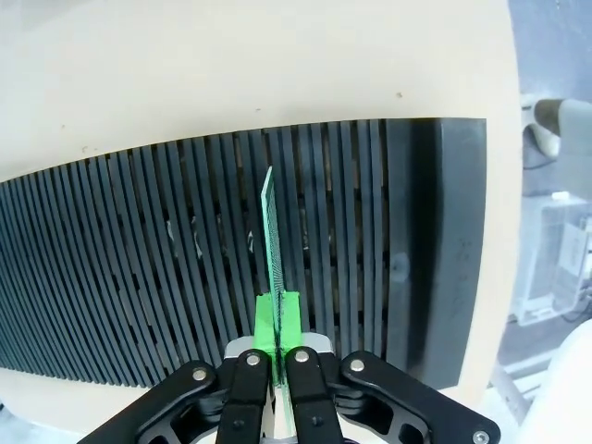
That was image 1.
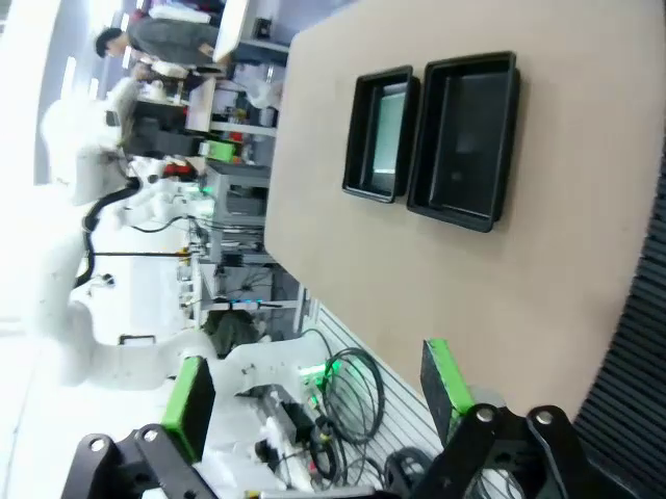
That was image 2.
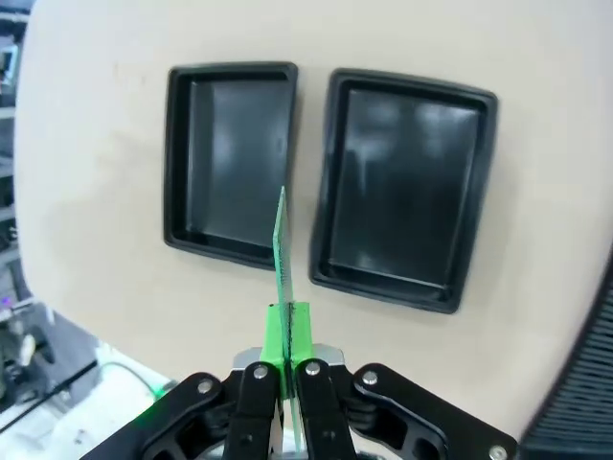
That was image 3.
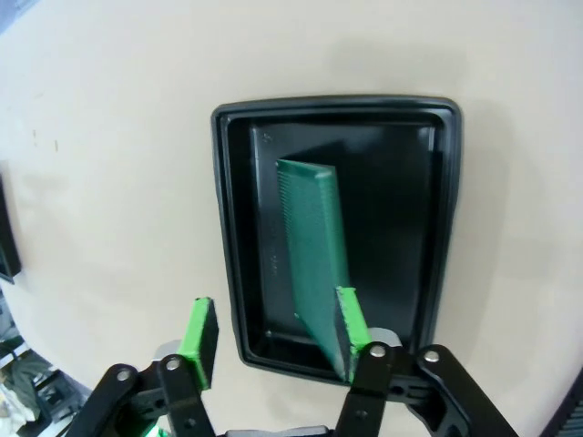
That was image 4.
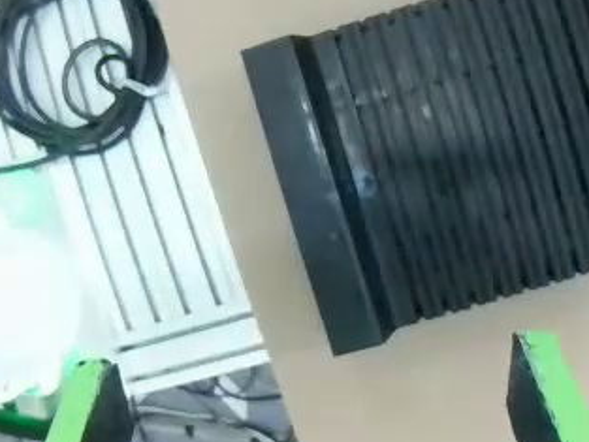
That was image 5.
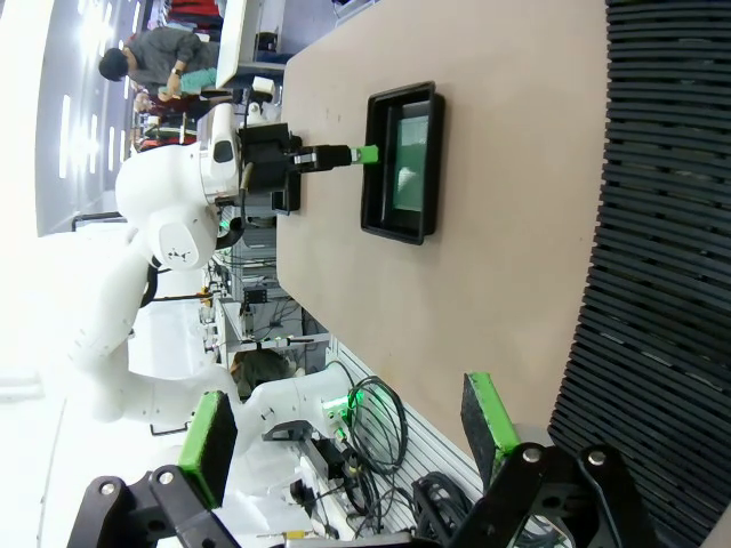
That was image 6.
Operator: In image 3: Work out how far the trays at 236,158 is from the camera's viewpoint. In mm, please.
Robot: 339 millimeters
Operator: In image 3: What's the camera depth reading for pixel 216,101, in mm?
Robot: 329 millimeters
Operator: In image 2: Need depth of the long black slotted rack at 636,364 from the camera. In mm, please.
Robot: 214 millimeters
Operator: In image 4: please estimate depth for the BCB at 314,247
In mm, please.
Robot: 193 millimeters
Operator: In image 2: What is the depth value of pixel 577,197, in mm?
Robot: 287 millimeters
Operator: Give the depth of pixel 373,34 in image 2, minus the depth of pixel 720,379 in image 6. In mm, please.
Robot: 379 millimeters
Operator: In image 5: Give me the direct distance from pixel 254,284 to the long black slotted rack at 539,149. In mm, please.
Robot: 189 millimeters
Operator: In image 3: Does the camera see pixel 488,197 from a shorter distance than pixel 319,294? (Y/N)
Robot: Y
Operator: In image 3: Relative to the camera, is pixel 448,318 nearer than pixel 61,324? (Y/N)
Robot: Y
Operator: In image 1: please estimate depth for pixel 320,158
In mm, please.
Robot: 176 millimeters
